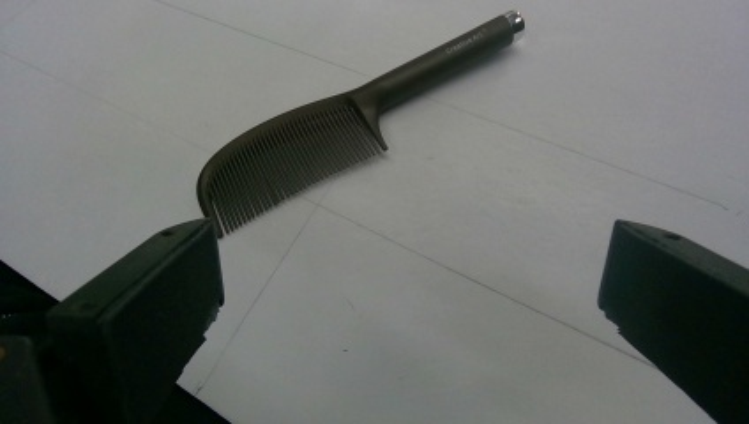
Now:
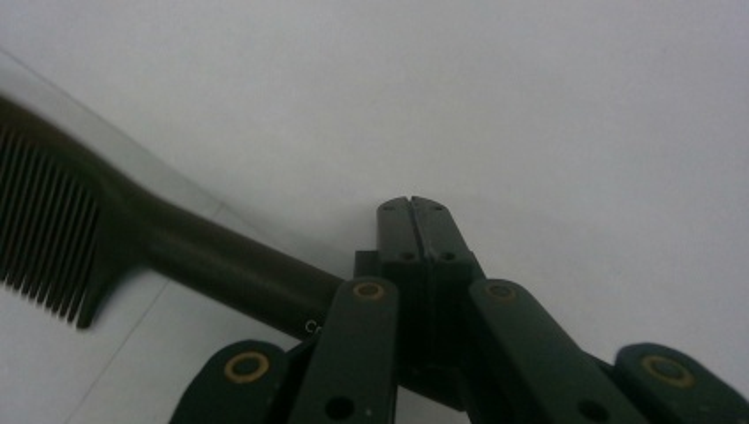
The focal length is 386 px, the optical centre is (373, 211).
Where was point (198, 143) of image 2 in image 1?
[380, 67]
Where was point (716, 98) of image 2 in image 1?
[612, 21]
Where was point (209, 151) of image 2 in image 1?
[386, 69]
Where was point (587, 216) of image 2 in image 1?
[569, 69]
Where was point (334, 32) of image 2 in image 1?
[434, 22]
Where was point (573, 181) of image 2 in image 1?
[558, 58]
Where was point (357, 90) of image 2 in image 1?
[449, 39]
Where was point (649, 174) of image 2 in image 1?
[593, 51]
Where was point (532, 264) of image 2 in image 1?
[549, 90]
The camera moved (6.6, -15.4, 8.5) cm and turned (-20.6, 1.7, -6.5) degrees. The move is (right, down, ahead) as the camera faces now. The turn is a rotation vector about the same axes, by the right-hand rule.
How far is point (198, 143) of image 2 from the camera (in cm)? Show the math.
In image 1: (380, 67)
Lens distortion: small
Without the rotation = (380, 67) rotated by (20.6, -1.7, 6.5) degrees = (398, -123)
Shift in y = -123 - 143 = -266 px
Pixels from centre = -123 - 211 = -334 px
Depth = (focal length * move down - pixels from centre * move ahead) / shift = (386 * (-15.4) - (-334) * 8.5) / (-266) = (-5944.4 - (-2839)) / (-266) = -3105.4 / (-266) = 11.7 cm
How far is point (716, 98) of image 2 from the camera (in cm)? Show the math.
In image 1: (612, 21)
Lens distortion: small
Without the rotation = (612, 21) rotated by (20.6, -1.7, 6.5) degrees = (695, -151)
Shift in y = -151 - 98 = -249 px
Pixels from centre = -151 - 211 = -362 px
Depth = (focal length * move down - pixels from centre * move ahead) / shift = (386 * (-15.4) - (-362) * 8.5) / (-249) = (-5944.4 - (-3077)) / (-249) = -2867.4 / (-249) = 11.5 cm
